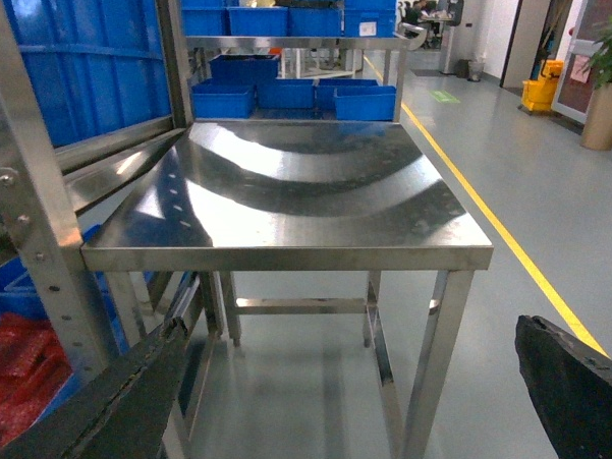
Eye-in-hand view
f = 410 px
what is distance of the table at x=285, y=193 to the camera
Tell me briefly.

Roughly 69.4 centimeters.

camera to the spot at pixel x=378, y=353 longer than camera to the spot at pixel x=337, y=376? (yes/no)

No.

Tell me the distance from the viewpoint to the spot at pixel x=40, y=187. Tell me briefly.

Maybe 44.8 centimeters.

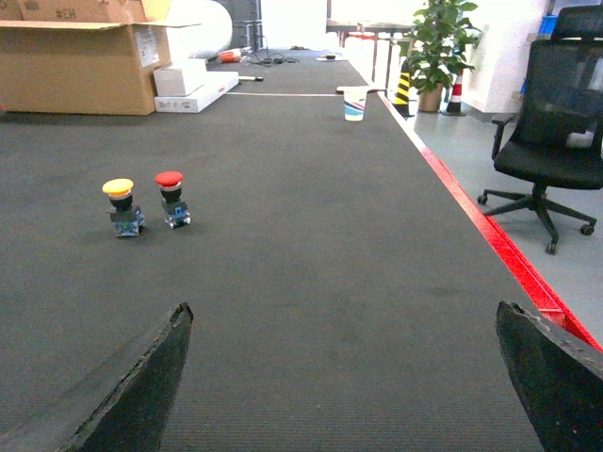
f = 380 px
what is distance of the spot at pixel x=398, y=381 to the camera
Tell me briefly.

Roughly 34.3 centimeters.

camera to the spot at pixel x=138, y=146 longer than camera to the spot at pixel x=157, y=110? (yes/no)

No.

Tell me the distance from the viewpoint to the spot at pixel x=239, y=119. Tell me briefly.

Maybe 112.4 centimeters.

